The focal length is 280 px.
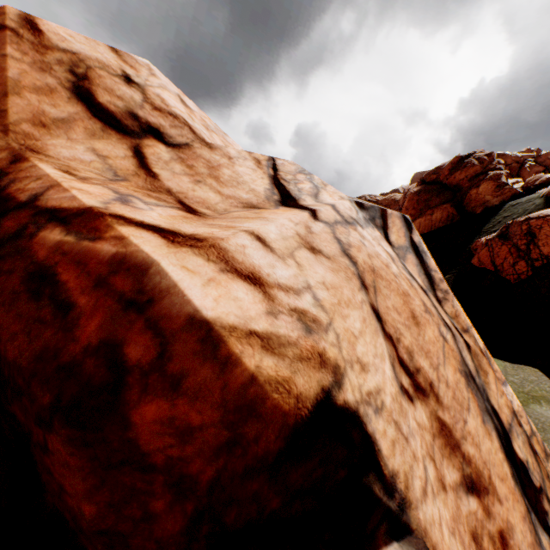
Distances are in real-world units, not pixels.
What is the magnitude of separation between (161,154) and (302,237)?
229 cm

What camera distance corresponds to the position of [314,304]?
2566mm

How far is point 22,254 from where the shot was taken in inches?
80.7

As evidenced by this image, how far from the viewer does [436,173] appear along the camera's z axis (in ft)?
110

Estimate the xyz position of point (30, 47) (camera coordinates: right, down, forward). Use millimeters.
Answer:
(-2870, -2669, 3229)

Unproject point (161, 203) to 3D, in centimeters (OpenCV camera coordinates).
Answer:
(-125, -80, 305)

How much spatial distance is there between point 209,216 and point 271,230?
2.86ft

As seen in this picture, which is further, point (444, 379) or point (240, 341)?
point (444, 379)

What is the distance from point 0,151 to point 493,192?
3487 cm

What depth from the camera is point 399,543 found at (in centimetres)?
211

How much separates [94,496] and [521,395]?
13.7 metres

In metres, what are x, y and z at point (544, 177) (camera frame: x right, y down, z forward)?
(24.40, -8.83, 24.91)

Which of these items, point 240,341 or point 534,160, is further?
point 534,160

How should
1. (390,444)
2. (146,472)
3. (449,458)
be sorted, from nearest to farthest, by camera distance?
(146,472)
(390,444)
(449,458)

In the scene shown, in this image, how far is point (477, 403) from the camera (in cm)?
488

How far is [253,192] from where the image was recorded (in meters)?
4.41

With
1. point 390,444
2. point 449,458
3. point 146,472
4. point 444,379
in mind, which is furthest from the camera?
point 444,379

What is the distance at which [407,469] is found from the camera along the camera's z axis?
8.29 feet

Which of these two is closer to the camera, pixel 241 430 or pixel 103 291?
pixel 241 430

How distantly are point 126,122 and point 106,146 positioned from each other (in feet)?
1.83

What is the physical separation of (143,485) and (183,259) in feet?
4.64

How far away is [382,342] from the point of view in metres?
3.33

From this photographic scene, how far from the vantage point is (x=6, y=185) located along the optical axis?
245 cm
